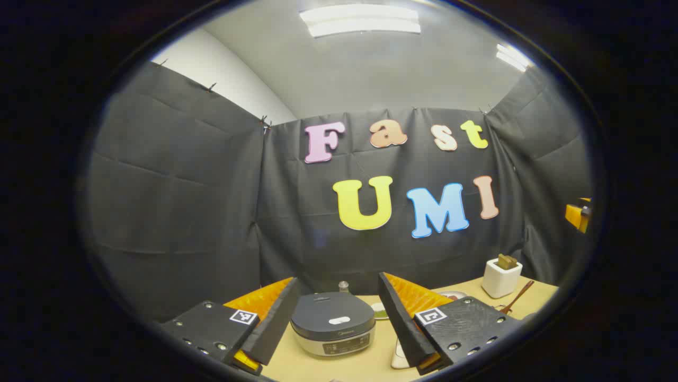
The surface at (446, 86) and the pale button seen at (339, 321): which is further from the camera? the surface at (446, 86)
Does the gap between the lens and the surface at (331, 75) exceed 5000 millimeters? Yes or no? no
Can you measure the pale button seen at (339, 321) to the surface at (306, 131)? about 130.3 centimeters
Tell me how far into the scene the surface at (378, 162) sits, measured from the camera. about 103.1 centimeters
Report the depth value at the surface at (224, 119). about 88.1 centimeters
